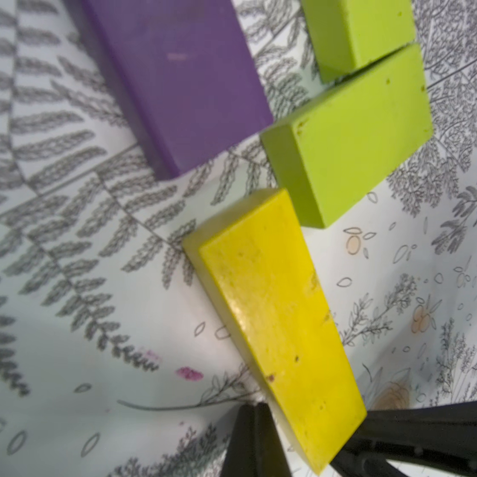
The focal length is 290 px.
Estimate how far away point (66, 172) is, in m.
0.062
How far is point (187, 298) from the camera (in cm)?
8.0
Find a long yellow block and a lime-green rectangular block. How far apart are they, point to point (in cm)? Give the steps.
Long yellow block: pixel (246, 249), depth ≈ 6.9 cm
Lime-green rectangular block: pixel (357, 30), depth ≈ 7.8 cm
Gap in the image plane ≈ 6.3 cm
Depth gap = 7.8 − 6.9 = 0.9 cm
Straight-line distance = √(gap in the image plane² + depth gap²) = √(6.3² + 0.9²) = 6.4 cm
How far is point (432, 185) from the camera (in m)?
0.134
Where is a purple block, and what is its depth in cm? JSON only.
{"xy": [170, 52], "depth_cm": 5.5}
